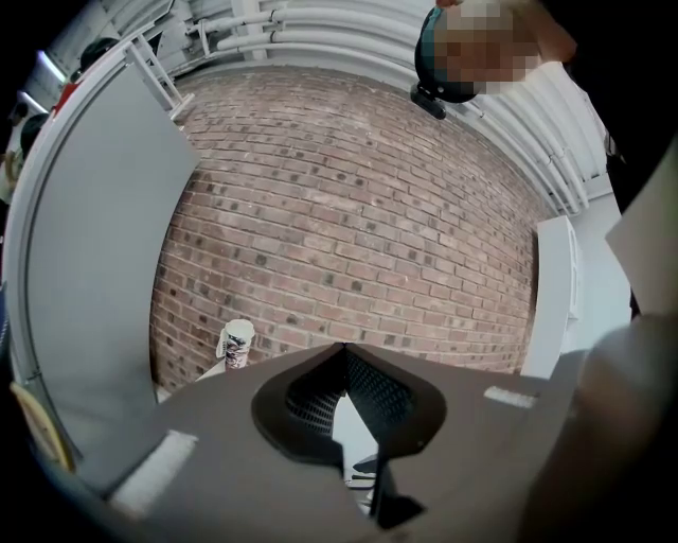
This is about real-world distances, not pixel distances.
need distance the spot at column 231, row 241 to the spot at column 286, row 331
roughly 38.2 centimeters

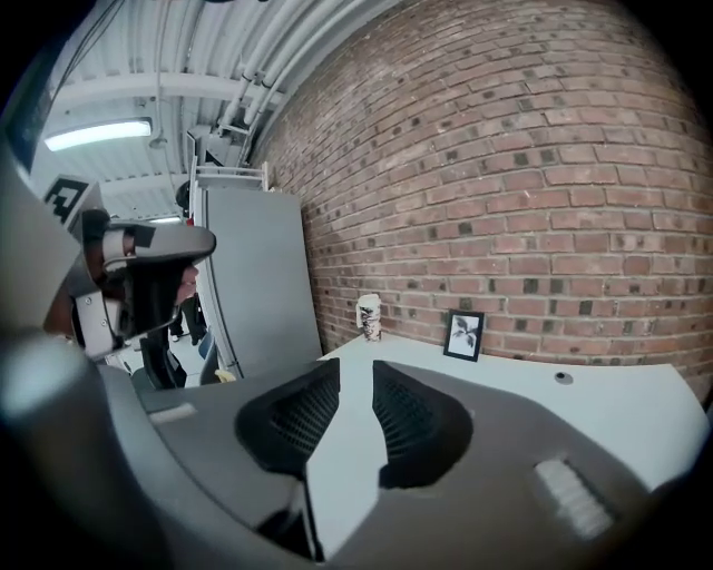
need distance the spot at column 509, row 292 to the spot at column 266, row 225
roughly 97.4 centimeters

